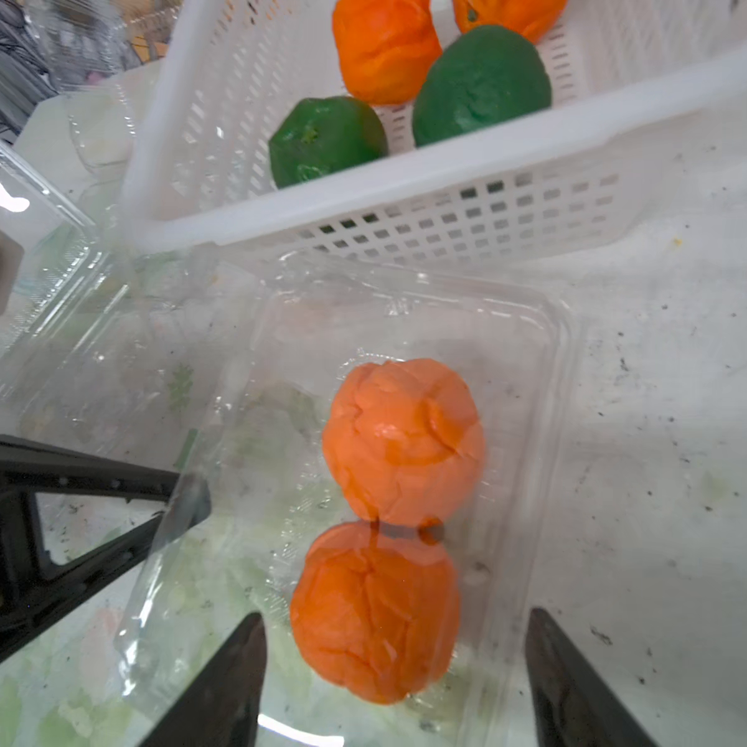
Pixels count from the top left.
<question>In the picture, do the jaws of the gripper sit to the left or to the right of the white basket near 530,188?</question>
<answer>left</answer>
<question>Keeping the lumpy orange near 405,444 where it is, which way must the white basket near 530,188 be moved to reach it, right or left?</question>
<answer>left</answer>
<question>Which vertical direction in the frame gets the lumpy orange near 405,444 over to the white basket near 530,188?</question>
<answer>up</answer>
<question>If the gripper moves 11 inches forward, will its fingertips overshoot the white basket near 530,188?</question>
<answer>Yep</answer>
